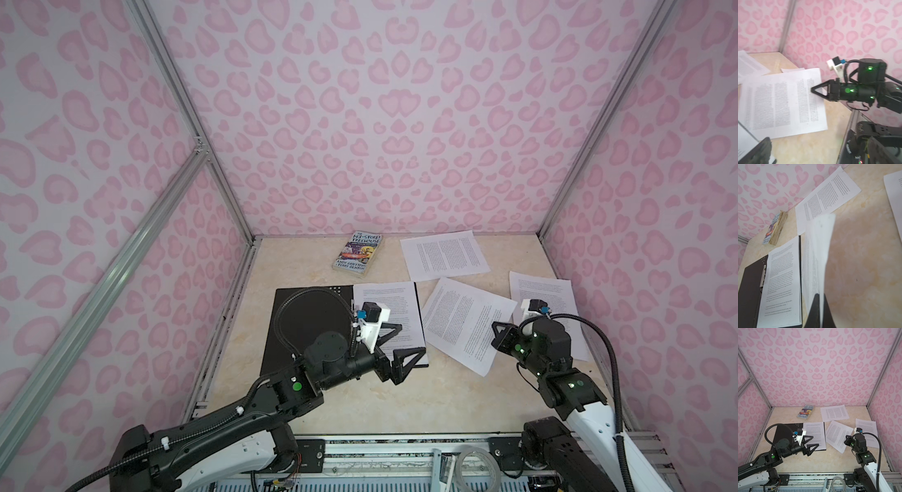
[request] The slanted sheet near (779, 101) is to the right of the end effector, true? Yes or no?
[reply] No.
